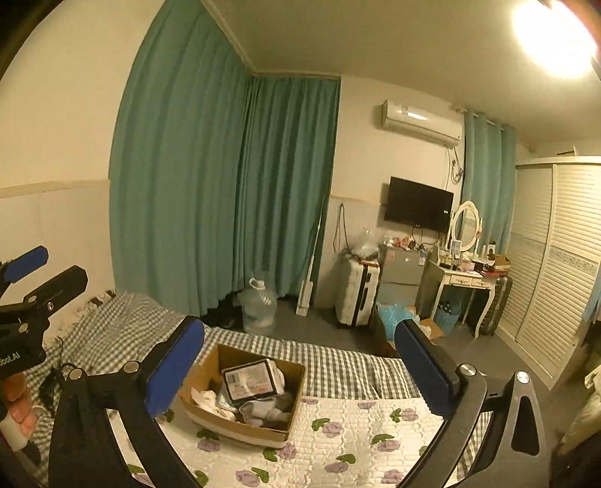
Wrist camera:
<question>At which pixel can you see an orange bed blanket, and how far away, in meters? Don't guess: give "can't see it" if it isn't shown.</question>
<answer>can't see it</answer>
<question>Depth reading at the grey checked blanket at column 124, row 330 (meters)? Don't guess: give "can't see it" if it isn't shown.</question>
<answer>Its depth is about 0.52 meters.</answer>
